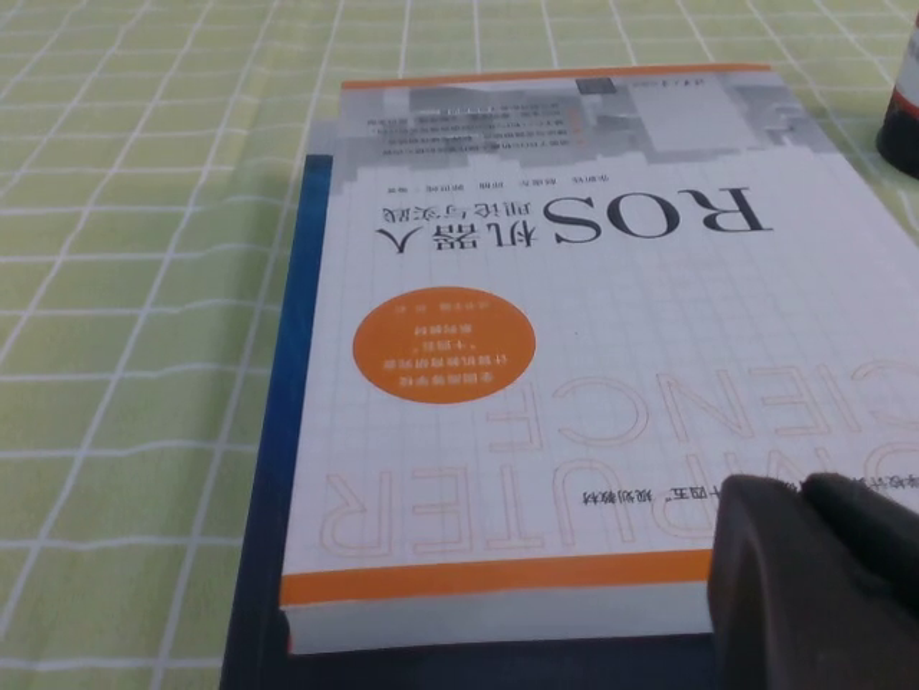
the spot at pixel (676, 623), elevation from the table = 4.6 cm
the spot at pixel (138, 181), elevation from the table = 0.0 cm
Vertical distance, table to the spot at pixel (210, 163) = 0.0 cm
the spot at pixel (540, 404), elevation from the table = 6.2 cm
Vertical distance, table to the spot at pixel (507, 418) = 6.1 cm
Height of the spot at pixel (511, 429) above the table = 6.1 cm
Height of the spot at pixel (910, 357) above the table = 6.1 cm
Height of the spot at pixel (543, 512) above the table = 6.1 cm
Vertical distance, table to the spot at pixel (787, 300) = 6.2 cm
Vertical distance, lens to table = 21.6 cm
